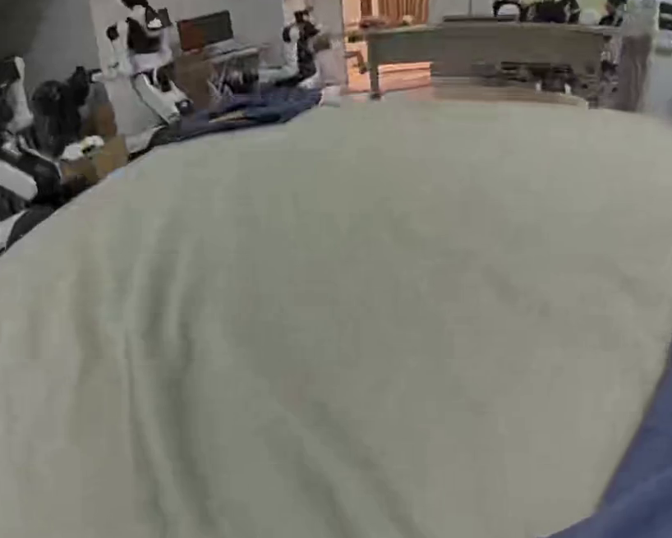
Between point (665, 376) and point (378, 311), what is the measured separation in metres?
0.16

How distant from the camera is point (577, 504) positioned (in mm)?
134

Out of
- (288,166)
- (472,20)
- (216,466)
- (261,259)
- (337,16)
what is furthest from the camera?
(337,16)

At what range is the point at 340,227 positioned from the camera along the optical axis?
37.8 cm

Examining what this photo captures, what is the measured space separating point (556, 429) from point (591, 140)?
52.2cm

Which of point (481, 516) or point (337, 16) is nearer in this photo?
point (481, 516)

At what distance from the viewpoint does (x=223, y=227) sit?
428mm

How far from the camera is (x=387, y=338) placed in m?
0.24

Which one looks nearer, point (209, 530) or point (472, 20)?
point (209, 530)

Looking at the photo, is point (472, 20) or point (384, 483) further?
point (472, 20)

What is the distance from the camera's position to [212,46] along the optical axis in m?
4.88

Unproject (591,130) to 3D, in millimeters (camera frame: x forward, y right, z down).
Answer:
(616, 350, -227)

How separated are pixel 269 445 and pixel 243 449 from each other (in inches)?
0.49

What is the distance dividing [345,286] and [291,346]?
0.06 metres

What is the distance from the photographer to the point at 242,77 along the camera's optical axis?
12.512 ft

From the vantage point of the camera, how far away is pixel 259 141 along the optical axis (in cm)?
73.9

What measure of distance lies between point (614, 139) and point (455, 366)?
0.53m

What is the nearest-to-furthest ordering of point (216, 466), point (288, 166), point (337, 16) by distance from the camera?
point (216, 466), point (288, 166), point (337, 16)

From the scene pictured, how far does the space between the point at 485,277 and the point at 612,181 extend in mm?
238

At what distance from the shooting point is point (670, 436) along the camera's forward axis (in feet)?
0.47

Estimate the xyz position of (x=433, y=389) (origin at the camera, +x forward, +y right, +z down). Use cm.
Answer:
(20.1, 4.3, 5.3)

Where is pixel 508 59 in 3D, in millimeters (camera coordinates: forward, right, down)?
(1333, 467, -677)

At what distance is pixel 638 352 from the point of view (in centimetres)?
19.4
